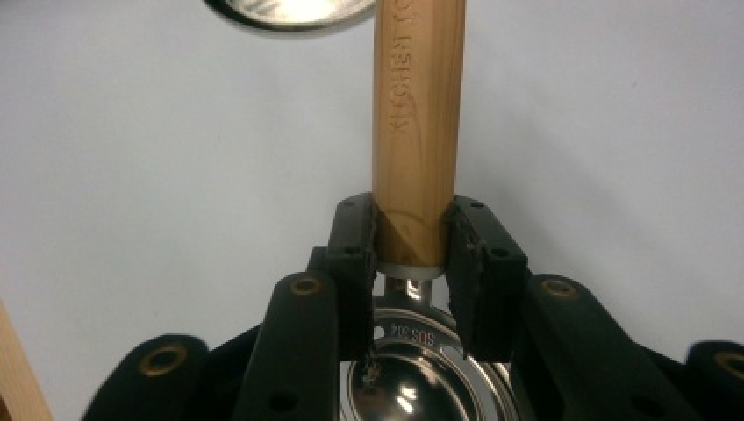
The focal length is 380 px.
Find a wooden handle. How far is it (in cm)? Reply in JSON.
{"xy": [420, 25], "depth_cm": 9.0}
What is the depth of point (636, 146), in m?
0.189
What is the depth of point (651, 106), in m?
0.194
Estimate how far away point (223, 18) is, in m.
0.225
